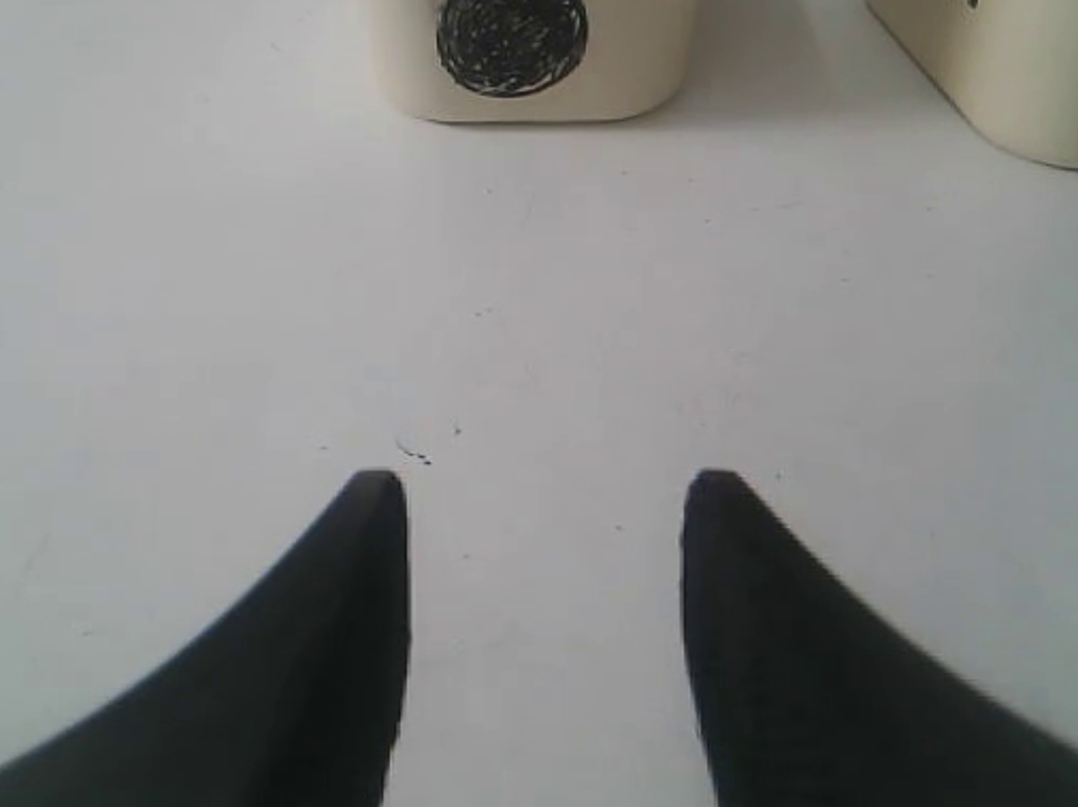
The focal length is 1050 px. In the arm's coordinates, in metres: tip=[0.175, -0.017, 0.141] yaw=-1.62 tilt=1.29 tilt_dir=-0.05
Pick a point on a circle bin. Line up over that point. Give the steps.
Circle bin: at (546, 26)
Spot straight below the gripper: below the image
Gap right in the image ≈ 0.005 m
Gap up in the image ≈ 0.354 m
Image right, in the arm's axes = (cos(yaw), sin(yaw)) = (cos(-1.62), sin(-1.62)) = (-0.049, -0.999)
Image up, in the arm's axes = (-sin(yaw), cos(yaw)) = (0.999, -0.049)
Move = gap right * image right + gap up * image up = 0.005 * (-0.049, -0.999) + 0.354 * (0.999, -0.049) = (0.353, -0.022) m
Target = tip + move = (0.175, -0.017) + (0.353, -0.022) = (0.528, -0.039) m
Distance to move = sqrt(0.353^2 + (-0.022)^2) = 0.354 m
Lined up to begin with (within 0.02 m)? 0.354 >= 0.02, so no
